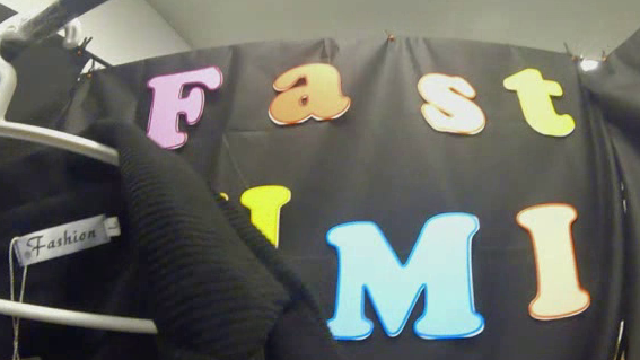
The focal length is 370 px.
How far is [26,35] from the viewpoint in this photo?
0.145 meters

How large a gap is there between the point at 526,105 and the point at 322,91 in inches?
23.35

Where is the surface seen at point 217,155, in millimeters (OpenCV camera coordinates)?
(-272, -80, 943)

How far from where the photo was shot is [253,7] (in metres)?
2.253

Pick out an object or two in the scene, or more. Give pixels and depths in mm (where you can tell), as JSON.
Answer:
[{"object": "sewn label", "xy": [67, 238], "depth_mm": 146}, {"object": "black garment", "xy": [212, 310]}]

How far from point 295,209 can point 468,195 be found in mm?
414

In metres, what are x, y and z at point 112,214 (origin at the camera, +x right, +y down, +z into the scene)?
(-0.105, 0.018, 0.162)

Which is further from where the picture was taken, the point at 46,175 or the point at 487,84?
the point at 487,84

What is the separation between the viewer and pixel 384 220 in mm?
805

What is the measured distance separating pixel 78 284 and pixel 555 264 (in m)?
0.856

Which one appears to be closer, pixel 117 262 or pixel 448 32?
pixel 117 262

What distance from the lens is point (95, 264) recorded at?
6.02 inches

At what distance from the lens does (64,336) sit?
0.135 m

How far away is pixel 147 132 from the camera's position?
0.997m

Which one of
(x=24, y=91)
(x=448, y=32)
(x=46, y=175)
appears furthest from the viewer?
(x=448, y=32)

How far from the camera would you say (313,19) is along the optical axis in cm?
236.7

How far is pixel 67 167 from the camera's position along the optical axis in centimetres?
15.6

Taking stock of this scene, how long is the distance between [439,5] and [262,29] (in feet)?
4.214
